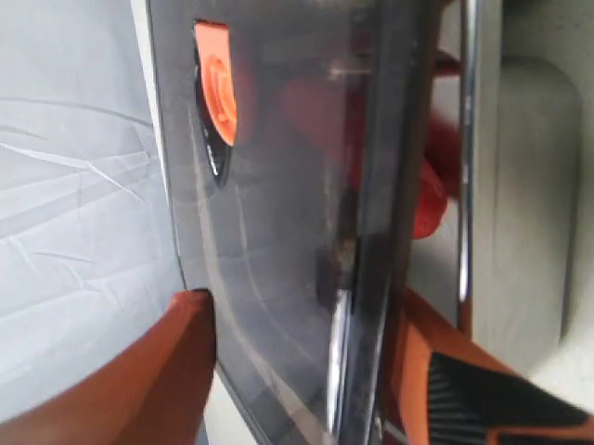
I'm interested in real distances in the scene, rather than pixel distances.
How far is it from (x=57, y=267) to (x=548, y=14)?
0.587 meters

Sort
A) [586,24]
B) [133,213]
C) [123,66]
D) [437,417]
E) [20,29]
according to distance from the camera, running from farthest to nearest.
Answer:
[133,213] → [123,66] → [20,29] → [586,24] → [437,417]

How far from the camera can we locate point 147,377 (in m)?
0.076

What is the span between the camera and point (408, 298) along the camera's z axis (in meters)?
0.108

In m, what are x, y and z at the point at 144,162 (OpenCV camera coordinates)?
(-0.198, -0.051, 0.601)

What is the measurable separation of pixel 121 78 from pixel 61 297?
0.940 ft

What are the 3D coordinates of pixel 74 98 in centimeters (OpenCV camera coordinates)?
(-25.9, -12.1, 54.2)

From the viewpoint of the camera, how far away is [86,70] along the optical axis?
542 mm

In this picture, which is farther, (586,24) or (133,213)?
(133,213)

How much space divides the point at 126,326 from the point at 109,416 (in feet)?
2.083

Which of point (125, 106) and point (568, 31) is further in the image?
point (125, 106)

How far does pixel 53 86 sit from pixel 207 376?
1.710 ft

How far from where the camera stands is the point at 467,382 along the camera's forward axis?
0.074m

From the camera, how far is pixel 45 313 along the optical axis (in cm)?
58.3

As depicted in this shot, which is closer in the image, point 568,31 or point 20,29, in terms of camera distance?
point 568,31

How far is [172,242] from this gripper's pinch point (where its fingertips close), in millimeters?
557

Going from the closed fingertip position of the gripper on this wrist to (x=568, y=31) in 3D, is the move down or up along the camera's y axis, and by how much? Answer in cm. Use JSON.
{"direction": "up", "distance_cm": 8.8}

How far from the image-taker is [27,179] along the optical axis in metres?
0.536

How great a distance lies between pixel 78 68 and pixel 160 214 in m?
0.207

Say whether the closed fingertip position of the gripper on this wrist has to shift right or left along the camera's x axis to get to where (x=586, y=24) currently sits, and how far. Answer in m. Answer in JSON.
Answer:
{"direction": "right", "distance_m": 0.090}

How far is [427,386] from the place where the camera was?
0.087m

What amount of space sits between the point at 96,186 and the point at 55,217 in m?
0.060

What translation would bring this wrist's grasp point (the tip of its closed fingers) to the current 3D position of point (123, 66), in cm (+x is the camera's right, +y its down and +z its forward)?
(-21.1, -19.8, 44.2)

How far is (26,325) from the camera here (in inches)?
22.58

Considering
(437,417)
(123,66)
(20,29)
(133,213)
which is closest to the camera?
(437,417)

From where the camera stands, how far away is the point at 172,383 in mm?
83

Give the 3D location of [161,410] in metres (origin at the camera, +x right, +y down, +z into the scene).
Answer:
(-0.022, 0.035, 0.077)
